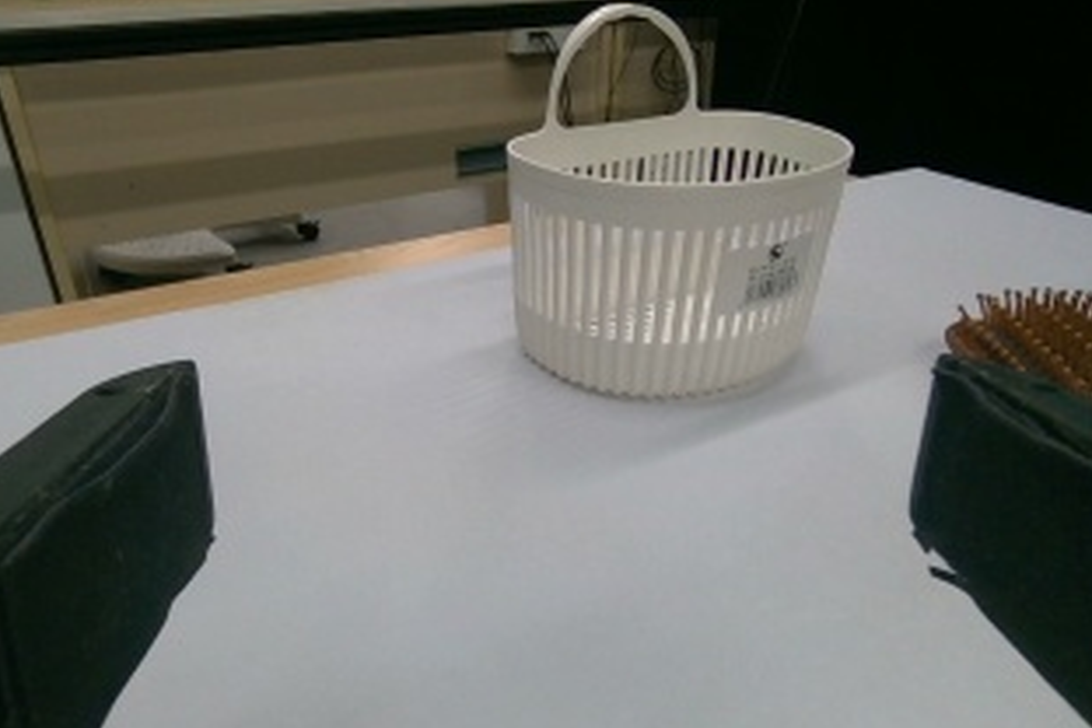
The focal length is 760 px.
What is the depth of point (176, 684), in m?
0.213
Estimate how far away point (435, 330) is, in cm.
40.7
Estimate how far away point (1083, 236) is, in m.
0.514
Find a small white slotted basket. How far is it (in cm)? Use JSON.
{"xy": [673, 211], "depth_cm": 29.5}
